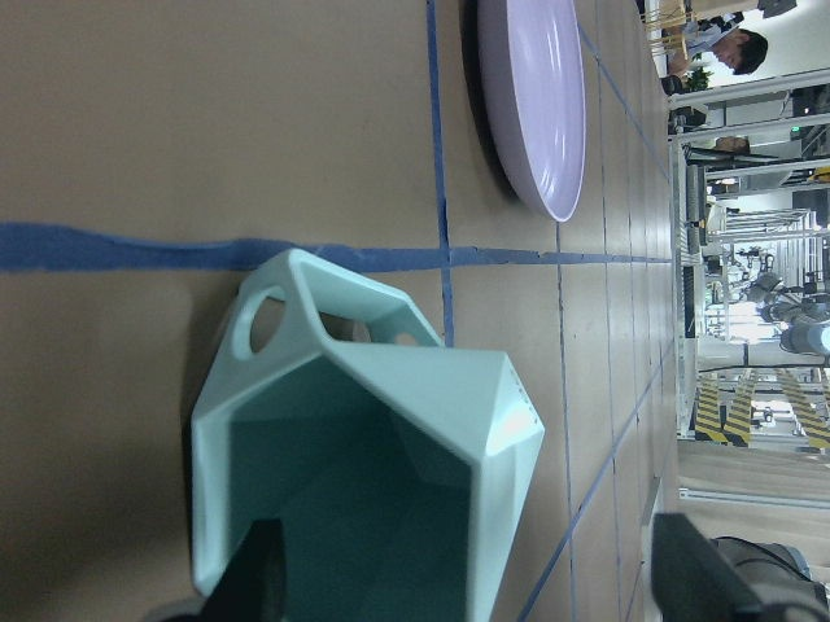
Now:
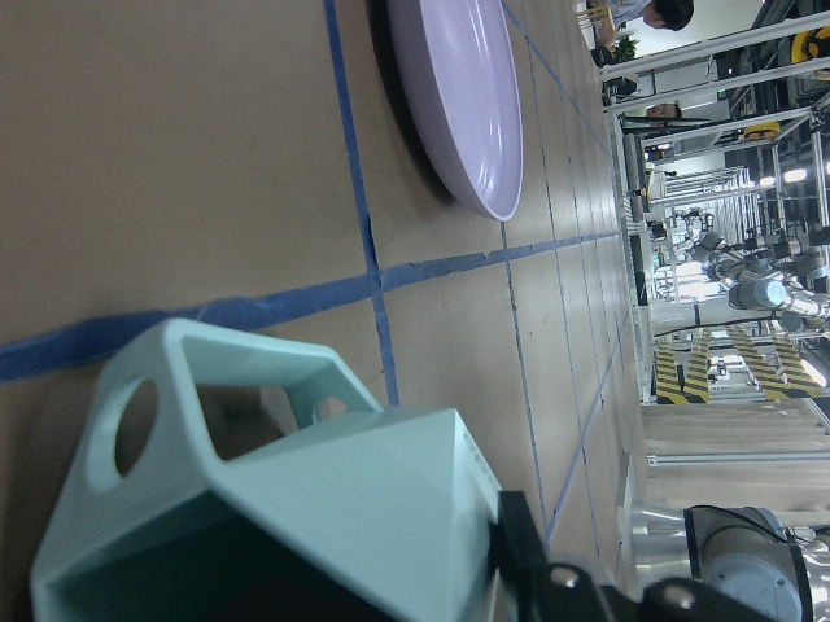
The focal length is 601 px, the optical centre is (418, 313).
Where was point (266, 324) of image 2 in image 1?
[361, 271]
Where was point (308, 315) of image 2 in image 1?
[390, 272]
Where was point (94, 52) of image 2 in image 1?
[267, 41]
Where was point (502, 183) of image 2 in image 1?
[562, 189]
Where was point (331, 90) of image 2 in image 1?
[426, 89]
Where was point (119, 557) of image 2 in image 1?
[261, 406]
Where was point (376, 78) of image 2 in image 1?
[462, 83]
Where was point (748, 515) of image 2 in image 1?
[775, 551]
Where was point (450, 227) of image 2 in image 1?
[511, 223]
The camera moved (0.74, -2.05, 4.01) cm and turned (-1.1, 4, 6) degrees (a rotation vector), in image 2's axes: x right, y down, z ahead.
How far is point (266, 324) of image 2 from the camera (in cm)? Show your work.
Match in image 1: (361, 271)
Lens distortion: small
Without the rotation = (361, 271) rotated by (1.1, -4, -6) degrees = (314, 267)
Shift in y = 267 - 324 = -57 px
Pixels from centre = 267 - 313 = -46 px
Depth = (focal length * move down - pixels from centre * move ahead) / shift = (601 * (-2.05) - (-46) * 4.01) / (-57) = (-1232.05 - (-184.46)) / (-57) = -1047.59 / (-57) = 18.4 cm
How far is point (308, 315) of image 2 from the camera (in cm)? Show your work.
Match in image 1: (390, 272)
Lens distortion: small
Without the rotation = (390, 272) rotated by (1.1, -4, -6) degrees = (343, 266)
Shift in y = 266 - 315 = -49 px
Pixels from centre = 266 - 313 = -47 px
Depth = (focal length * move down - pixels from centre * move ahead) / shift = (601 * (-2.05) - (-47) * 4.01) / (-49) = (-1232.05 - (-188.47)) / (-49) = -1043.58 / (-49) = 21.3 cm
